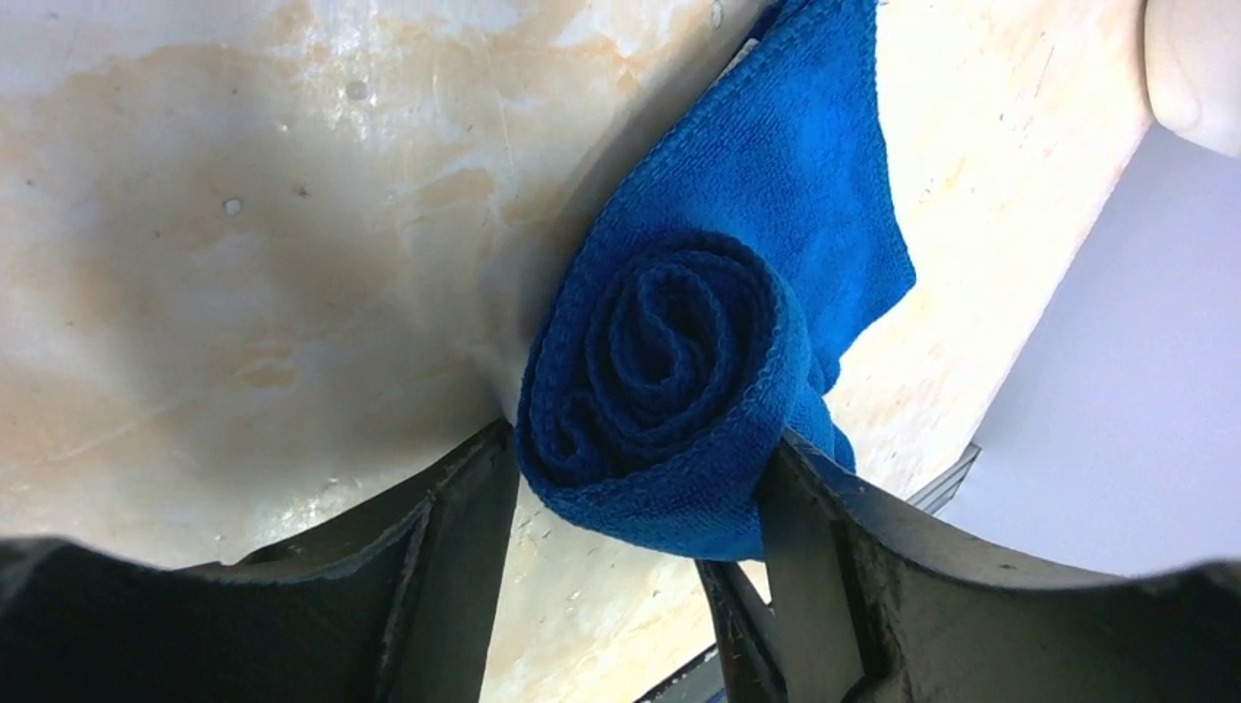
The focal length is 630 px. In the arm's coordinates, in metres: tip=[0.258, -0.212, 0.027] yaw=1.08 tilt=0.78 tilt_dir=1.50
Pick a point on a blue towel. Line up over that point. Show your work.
Blue towel: at (666, 366)
Where the gripper would land: (630, 433)
Offset right in the picture ≈ 0.003 m
Offset up in the picture ≈ 0.021 m
Picture right, in the arm's axes = (cos(yaw), sin(yaw)) = (cos(1.08), sin(1.08)) = (0.471, 0.882)
Picture up, in the arm's axes = (-sin(yaw), cos(yaw)) = (-0.882, 0.471)
Move = offset right × picture right + offset up × picture up = 0.003 × (0.471, 0.882) + 0.021 × (-0.882, 0.471) = (-0.017, 0.013) m
Goal = tip + move = (0.258, -0.212) + (-0.017, 0.013) = (0.241, -0.199) m
Distance to move = √((-0.017)² + 0.013²) = 0.021 m
Lined up before moving (within 0.02 m)? 0.021 ≥ 0.02, so no
